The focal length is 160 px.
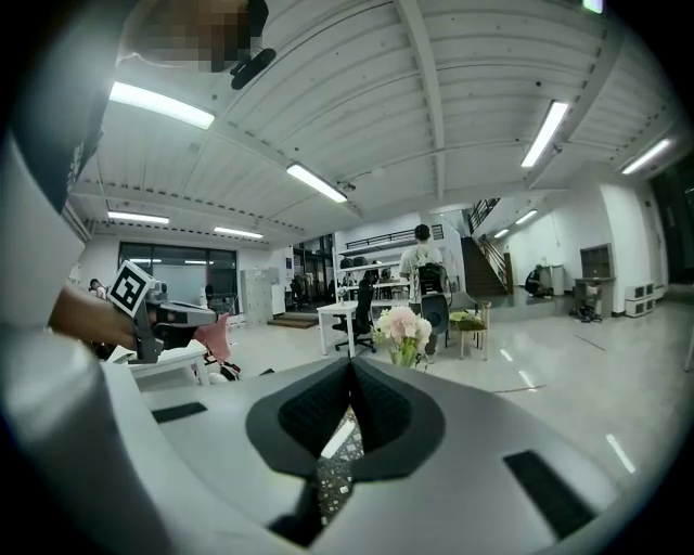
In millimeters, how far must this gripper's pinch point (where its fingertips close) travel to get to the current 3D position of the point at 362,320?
2282

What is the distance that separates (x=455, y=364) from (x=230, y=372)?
2.36 m

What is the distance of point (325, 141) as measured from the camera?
65.52 inches

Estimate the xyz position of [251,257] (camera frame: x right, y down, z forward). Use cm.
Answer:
(-321.2, -69.1, 474.1)

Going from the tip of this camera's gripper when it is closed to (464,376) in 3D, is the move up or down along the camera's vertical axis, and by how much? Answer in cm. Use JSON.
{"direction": "down", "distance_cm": 93.6}

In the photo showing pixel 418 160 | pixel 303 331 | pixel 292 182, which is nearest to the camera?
pixel 418 160

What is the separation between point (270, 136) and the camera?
1416 mm

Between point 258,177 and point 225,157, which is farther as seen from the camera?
point 258,177

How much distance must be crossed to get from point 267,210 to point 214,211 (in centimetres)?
110.5

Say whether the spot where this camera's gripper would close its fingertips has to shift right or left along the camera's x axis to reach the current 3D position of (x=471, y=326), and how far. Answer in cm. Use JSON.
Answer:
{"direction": "right", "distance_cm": 144.1}

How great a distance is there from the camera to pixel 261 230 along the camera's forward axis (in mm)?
4039

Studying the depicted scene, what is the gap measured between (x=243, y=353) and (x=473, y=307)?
150.86 inches

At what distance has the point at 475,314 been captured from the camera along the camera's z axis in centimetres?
195.3

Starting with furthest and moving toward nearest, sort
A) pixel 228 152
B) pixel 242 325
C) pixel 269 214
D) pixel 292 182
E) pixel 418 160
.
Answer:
pixel 242 325
pixel 269 214
pixel 292 182
pixel 418 160
pixel 228 152

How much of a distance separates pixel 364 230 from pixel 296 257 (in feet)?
8.29

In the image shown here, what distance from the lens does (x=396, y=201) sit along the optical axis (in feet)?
11.38

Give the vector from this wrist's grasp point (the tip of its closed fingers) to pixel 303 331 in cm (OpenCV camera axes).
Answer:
(-118.8, 123.6, 374.8)

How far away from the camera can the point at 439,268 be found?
5.420 ft

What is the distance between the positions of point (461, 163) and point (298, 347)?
421.3 cm

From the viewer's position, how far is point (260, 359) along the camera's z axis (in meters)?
2.25

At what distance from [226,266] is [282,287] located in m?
1.97

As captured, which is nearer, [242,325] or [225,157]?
[225,157]

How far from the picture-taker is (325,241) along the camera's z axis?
5.45m

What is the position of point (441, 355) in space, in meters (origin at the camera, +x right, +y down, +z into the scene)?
(1.183, 0.997, 1.879)

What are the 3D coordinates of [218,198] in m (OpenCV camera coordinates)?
(-2.445, -1.475, 2.347)

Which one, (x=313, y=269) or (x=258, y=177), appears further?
(x=313, y=269)

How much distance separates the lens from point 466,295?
2.24 m
